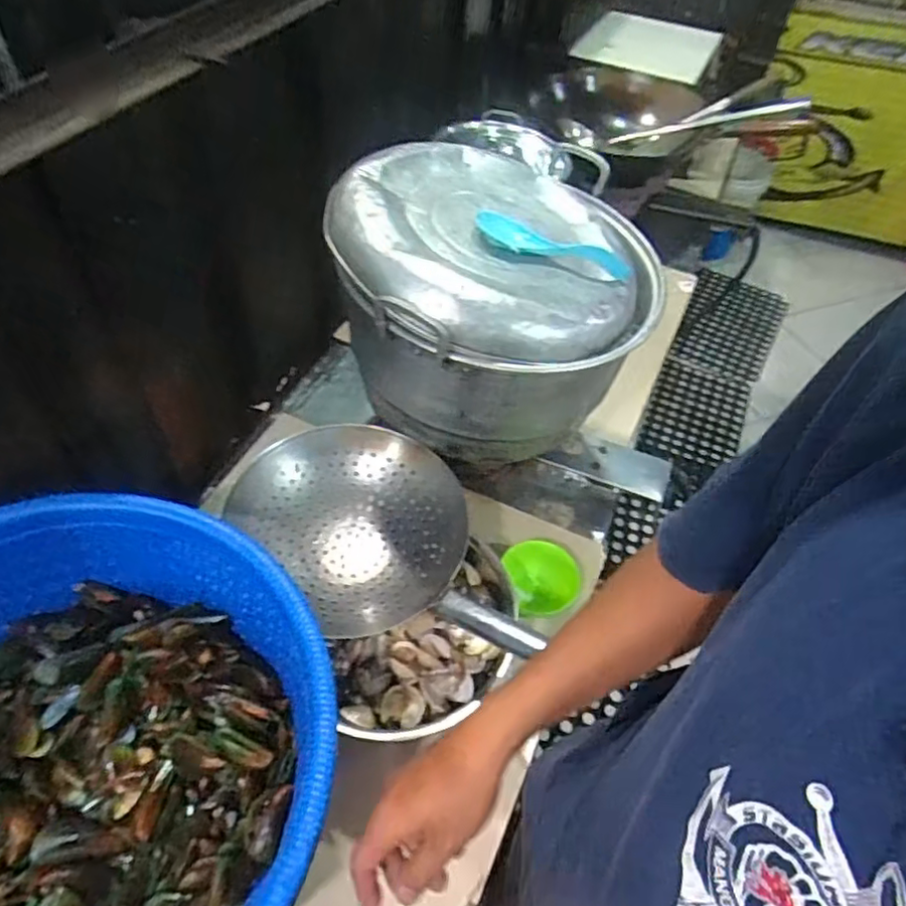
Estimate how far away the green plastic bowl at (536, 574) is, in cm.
92.8
